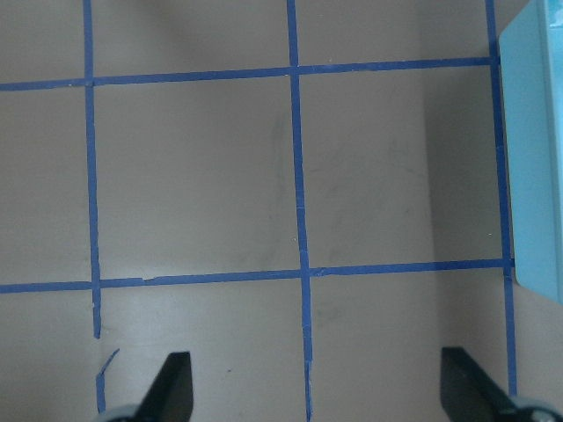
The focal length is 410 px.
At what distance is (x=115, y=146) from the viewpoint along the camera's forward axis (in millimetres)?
486

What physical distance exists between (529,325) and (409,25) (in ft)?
1.261

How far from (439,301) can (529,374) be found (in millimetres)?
139

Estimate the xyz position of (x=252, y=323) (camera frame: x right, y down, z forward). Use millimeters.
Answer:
(-36, 133, 485)

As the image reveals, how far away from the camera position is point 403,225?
48.6cm

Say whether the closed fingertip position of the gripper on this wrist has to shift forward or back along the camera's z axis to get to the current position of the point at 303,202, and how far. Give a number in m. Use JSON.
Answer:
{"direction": "forward", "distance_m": 0.326}

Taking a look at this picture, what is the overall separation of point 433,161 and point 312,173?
0.472ft

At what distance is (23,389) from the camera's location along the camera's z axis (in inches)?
19.02

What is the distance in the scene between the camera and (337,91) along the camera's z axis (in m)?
0.487

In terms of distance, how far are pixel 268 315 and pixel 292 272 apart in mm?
58

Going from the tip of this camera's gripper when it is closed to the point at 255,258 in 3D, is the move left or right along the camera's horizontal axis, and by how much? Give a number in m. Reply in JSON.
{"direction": "left", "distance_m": 0.045}

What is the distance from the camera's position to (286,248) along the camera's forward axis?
1.593 ft

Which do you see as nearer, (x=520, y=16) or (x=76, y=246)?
(x=520, y=16)

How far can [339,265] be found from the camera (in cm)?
48.5

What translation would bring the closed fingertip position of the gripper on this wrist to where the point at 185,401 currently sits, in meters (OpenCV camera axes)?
(-0.045, 0.006, -0.024)

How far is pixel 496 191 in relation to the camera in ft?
1.594

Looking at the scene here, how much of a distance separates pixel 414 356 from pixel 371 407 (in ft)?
0.259

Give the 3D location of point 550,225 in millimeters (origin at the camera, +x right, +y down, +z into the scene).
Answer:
(260, 14, 398)

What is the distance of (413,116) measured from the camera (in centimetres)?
48.7

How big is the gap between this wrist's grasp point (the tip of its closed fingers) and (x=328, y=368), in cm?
35.1

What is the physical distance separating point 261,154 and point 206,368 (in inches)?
10.34

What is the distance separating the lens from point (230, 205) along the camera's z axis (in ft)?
1.594

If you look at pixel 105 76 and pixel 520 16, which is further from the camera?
pixel 105 76

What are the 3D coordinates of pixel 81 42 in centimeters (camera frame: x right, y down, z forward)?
(-24.1, -20.1, 48.7)
